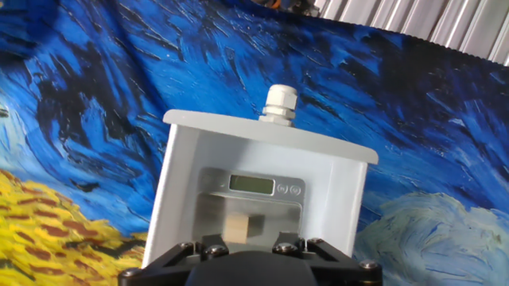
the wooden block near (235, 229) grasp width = 23 mm
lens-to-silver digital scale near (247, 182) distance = 346 mm
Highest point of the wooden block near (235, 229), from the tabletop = 130 mm
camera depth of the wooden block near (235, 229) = 332 mm
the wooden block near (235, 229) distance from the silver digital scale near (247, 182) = 46 mm
